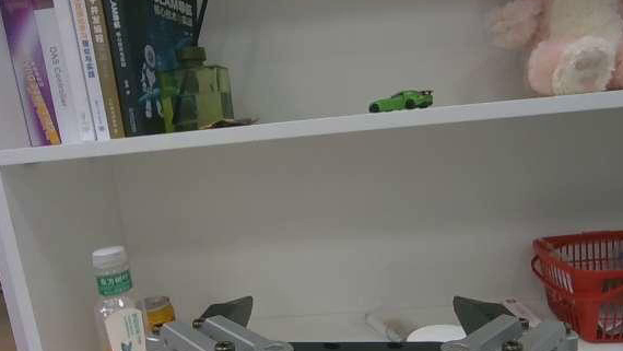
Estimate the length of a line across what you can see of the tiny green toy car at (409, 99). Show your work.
Physical size ≈ 7.6 cm
Endpoints: (371, 103), (432, 97)
Apparent size = √((432 − 371)² + (103 − 97)²) = 61 px
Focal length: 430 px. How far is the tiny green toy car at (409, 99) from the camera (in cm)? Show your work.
Depth = focal length × physical size / apparent size = 430 × 7.6 / 61 = 53.6 cm
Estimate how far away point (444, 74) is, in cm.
70.0
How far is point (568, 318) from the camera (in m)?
0.644
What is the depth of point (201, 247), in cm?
77.9
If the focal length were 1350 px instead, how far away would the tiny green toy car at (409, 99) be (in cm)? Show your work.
Depth = focal length × physical size / apparent size = 1350 × 7.6 / 61 = 168.2 cm
